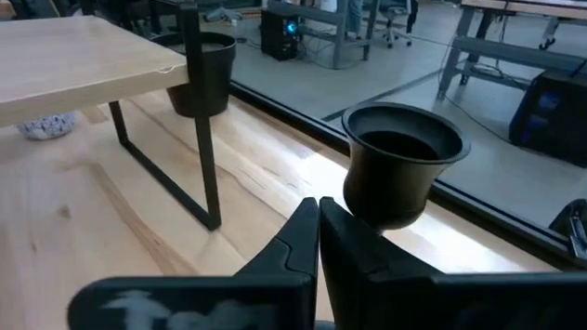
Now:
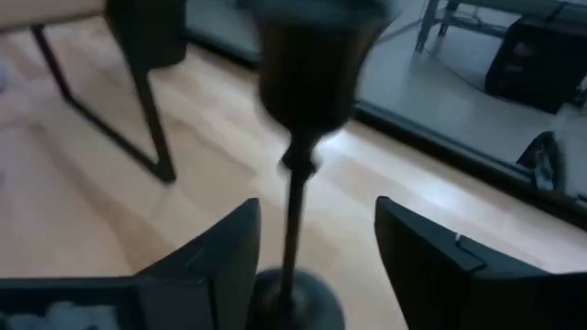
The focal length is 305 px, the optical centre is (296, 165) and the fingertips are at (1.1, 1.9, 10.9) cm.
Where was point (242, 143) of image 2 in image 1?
[278, 193]
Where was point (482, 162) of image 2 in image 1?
[515, 225]
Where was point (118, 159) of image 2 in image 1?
[167, 202]
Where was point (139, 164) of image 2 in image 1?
[186, 208]
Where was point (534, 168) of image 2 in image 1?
[570, 236]
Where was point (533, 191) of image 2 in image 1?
[571, 258]
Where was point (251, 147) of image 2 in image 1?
[286, 197]
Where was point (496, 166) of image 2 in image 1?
[529, 231]
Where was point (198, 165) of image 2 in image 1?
[239, 212]
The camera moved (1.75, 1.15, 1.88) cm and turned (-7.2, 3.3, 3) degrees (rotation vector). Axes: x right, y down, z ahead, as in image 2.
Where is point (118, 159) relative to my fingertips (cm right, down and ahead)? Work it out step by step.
In image 1: (167, 202)
Lens distortion: small
With the camera's turn undone = (167, 202) rotated by (7.2, -3.3, -3) degrees = (148, 171)
Parallax in x = 148 − 118 = 30 px
Pixels from centre = 148 − 296 = -148 px
Depth = (focal length × move right − pixels from centre × move ahead) / parallax = (305 × 1.75 − (-148) × 1.88) / 30 = (533.75 − (-278.24)) / 30 = 811.99 / 30 = 27.1 cm
Right of the camera ≈ -16.0 cm
Down from the camera ≈ -0.5 cm
From the fingertips = (right, down, depth) − fingertips = (-16.0, -0.5, 27.1) − (1.1, 1.9, 10.9) = (-17.1, -2.4, 16.2) cm
Between the fingers? no
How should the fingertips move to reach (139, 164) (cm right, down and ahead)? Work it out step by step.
In image 1: (186, 208)
Lens distortion: small
With the camera's turn undone = (186, 208) rotated by (7.2, -3.3, -3) degrees = (168, 176)
Parallax in x = 168 − 139 = 29 px
Pixels from centre = 168 − 296 = -128 px
Depth = (focal length × move right − pixels from centre × move ahead) / parallax = (305 × 1.75 − (-128) × 1.88) / 29 = (533.75 − (-240.64)) / 29 = 774.39 / 29 = 26.7 cm
Right of the camera ≈ -13.9 cm
Down from the camera ≈ -0.1 cm
From the fingertips = (right, down, depth) − fingertips = (-13.9, -0.1, 26.7) − (1.1, 1.9, 10.9) = (-15.0, -2.0, 15.8) cm
Between the fingers? no
